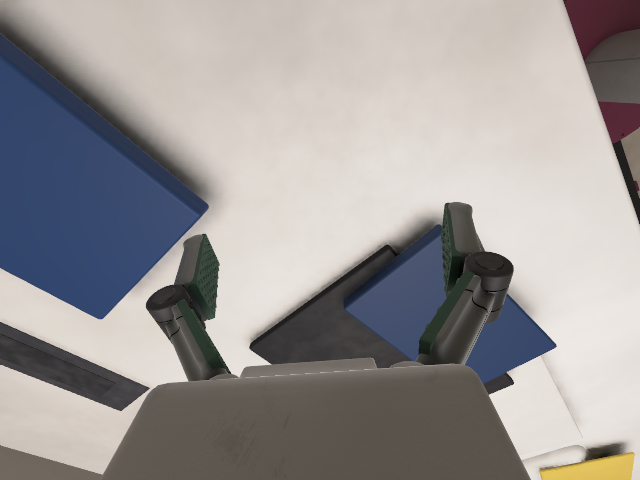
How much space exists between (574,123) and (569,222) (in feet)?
0.555

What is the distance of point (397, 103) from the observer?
13.72 inches

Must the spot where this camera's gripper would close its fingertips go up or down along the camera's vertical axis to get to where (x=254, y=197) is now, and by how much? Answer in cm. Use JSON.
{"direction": "up", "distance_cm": 6.5}

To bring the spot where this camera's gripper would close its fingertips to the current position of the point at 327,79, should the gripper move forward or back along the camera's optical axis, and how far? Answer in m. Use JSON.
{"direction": "forward", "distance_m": 0.176}

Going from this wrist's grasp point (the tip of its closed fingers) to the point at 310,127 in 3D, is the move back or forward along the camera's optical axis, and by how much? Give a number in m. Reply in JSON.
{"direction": "forward", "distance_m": 0.204}

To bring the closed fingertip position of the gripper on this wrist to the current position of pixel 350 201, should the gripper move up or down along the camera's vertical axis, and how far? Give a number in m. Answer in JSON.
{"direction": "up", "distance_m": 0.059}

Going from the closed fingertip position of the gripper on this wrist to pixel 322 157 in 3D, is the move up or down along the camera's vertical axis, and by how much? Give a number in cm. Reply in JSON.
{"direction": "up", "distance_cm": 11.9}

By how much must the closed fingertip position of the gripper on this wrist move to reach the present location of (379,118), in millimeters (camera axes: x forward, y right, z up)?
(199, 80, 164)

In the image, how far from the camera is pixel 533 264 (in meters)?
0.487

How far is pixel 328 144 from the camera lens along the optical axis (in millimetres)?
374

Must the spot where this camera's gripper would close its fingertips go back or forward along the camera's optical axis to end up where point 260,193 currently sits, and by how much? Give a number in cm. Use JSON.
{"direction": "forward", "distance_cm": 25.3}

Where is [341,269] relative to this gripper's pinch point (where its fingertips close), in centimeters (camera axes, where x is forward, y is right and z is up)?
(33.0, 3.9, -5.8)

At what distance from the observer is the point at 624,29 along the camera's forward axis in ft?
2.216

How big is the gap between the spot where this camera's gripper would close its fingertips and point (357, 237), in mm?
302

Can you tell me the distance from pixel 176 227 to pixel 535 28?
1.686 feet

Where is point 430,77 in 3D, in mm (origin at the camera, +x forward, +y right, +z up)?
(334, 142, 208)

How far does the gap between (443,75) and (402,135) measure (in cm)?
8.3

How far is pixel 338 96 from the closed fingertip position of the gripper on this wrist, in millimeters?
264

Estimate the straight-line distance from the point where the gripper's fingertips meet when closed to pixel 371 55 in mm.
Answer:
285

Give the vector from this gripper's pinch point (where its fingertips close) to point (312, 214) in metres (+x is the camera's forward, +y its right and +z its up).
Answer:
(0.272, -0.014, 0.039)
